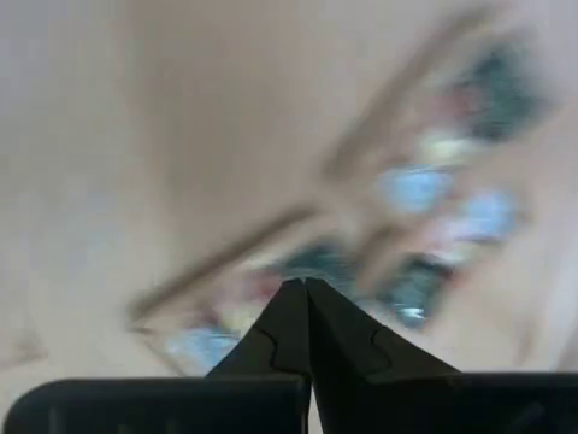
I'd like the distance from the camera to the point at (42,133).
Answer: about 9 cm
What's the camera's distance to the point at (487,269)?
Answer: about 20 cm
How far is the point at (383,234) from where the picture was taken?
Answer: about 15 cm
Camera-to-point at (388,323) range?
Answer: about 19 cm
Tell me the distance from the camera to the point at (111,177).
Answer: about 10 cm
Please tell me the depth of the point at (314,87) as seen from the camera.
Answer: about 11 cm
